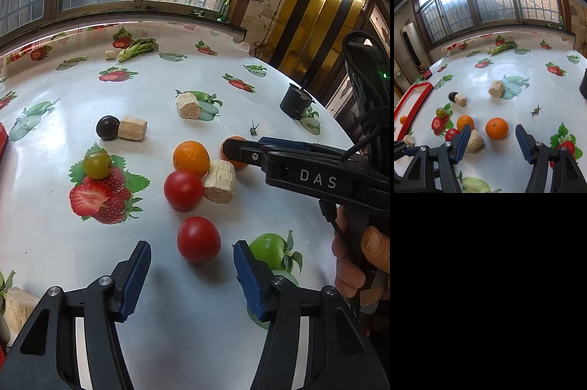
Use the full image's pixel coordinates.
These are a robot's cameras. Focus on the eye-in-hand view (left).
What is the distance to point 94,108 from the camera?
8.15 inches

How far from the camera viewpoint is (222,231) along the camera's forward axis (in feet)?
0.512

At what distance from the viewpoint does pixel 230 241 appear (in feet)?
0.501

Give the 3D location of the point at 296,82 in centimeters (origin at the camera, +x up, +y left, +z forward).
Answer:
(83.5, -75.8, 103.4)

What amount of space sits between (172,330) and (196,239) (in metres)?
0.070

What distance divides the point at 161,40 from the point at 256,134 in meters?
0.464

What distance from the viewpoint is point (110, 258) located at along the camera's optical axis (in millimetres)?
122

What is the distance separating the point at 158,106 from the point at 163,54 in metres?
0.296

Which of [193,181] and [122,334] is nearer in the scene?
[122,334]

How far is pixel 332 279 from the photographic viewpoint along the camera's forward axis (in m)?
0.153

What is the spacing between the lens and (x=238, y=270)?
106mm

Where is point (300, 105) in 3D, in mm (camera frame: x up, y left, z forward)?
(184, -216, 303)

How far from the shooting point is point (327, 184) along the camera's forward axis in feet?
0.250

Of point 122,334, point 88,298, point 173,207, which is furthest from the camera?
point 173,207

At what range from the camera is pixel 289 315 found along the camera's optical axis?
0.053 m

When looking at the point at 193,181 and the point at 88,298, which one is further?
the point at 193,181

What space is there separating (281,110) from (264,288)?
381 mm

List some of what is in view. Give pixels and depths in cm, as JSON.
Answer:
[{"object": "green tomato", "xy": [97, 165], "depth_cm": 14.1}, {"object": "red tomato", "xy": [199, 238], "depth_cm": 12.1}, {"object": "fruit", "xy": [221, 185], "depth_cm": 15.2}, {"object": "dark plum", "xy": [107, 128], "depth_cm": 16.6}]
